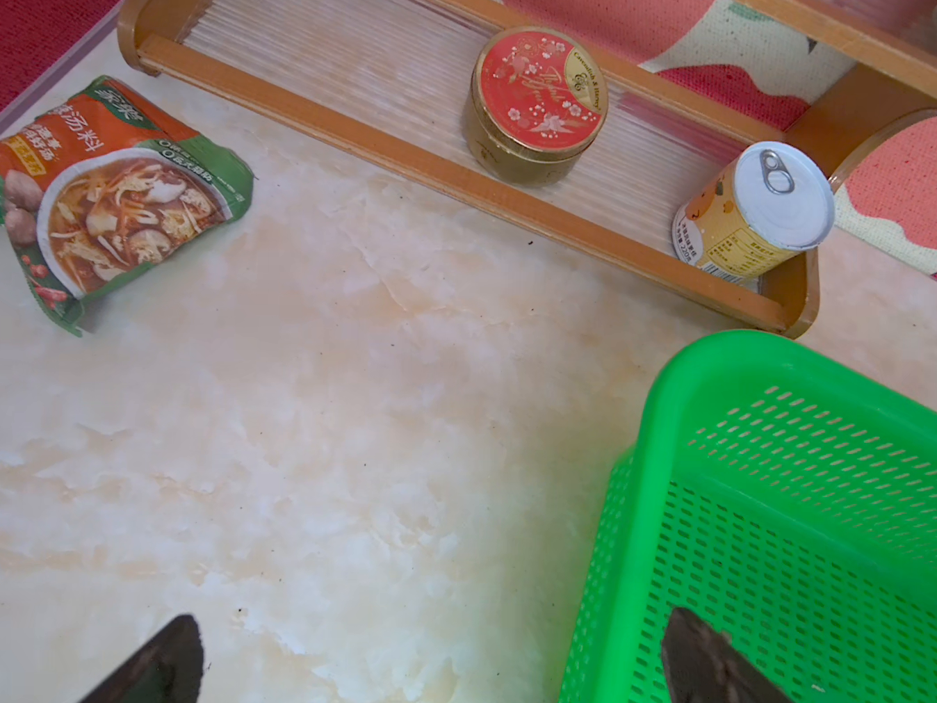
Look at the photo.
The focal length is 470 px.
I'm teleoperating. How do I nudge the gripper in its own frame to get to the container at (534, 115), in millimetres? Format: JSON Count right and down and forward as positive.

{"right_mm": 74, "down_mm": -90, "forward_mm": 298}

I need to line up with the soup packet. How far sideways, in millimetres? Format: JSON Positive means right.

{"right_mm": -184}

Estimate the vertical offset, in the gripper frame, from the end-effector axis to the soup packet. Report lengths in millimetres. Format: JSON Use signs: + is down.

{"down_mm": -56}

